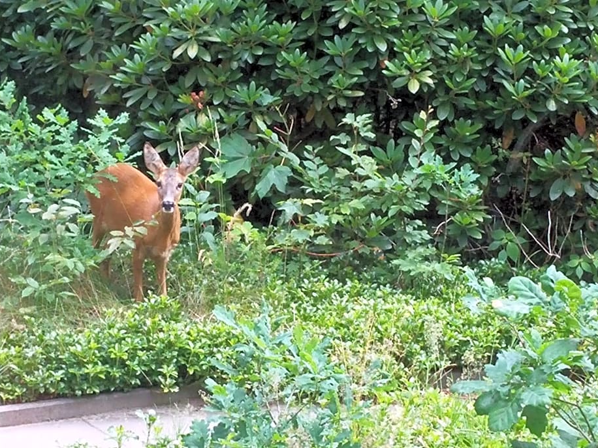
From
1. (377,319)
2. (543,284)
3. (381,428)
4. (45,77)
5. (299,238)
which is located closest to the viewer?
(543,284)

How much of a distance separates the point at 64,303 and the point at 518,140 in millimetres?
5283

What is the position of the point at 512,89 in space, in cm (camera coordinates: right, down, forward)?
(153, -97, 1353)

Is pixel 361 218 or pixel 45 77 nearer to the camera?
pixel 361 218

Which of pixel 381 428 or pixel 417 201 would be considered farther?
pixel 417 201

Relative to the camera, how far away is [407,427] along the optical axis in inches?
323

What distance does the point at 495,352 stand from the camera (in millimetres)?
10517

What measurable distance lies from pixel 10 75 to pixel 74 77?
664mm

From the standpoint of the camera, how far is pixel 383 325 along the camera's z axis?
1052cm

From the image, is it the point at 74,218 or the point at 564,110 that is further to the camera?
the point at 564,110

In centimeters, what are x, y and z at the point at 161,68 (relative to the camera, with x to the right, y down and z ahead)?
(-101, -115, 1393)

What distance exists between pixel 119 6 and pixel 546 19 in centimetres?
317

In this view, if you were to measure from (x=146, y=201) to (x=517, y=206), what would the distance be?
4627mm

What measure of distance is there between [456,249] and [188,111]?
226 cm

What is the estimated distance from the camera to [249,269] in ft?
39.4

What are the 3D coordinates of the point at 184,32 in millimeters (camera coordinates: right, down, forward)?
(-820, -1374, 13530)

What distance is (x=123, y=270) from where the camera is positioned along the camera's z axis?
11624 millimetres

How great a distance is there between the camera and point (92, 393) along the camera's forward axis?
919 cm

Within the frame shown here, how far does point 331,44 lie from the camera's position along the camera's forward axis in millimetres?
13781

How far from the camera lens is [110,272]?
450 inches

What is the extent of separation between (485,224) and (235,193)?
200cm

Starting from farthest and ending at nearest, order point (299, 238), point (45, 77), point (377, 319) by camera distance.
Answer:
point (45, 77), point (299, 238), point (377, 319)

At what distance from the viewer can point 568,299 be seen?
18.5ft
